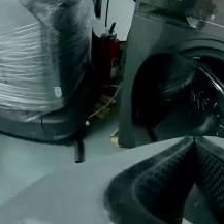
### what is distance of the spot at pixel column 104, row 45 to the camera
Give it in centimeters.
99.1 cm

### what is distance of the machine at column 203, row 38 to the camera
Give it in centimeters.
39.9 cm

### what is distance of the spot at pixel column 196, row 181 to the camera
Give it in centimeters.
10.5 cm

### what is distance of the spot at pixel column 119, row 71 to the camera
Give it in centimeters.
117.7 cm

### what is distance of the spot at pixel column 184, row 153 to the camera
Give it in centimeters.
9.8 cm

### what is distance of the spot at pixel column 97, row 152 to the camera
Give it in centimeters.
93.9 cm

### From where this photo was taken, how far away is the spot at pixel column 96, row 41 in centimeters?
101.9 cm

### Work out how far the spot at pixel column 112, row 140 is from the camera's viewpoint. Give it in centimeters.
97.6 cm

